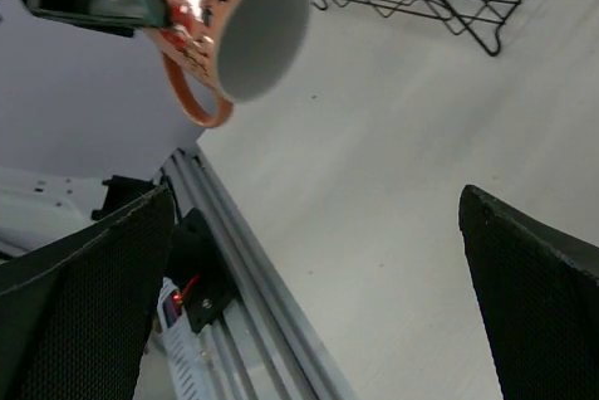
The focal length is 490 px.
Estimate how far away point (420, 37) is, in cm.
59.2
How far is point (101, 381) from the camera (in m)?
0.10
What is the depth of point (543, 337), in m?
0.09
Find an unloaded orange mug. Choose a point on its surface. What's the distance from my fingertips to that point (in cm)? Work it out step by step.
Where the fingertips would meet: at (315, 197), depth ≈ 14.9 cm
Unloaded orange mug: at (239, 4), depth ≈ 24.2 cm
Forward = object depth − fingertip depth = 24.2 − 14.9 = 9.3 cm
Right of the fingertips ≈ -3.9 cm
Down from the fingertips ≈ -8.2 cm
Total distance = √(forward² + right² + down²) = √(9.3² + (-3.9)² + (-8.2)²) = 13.0 cm
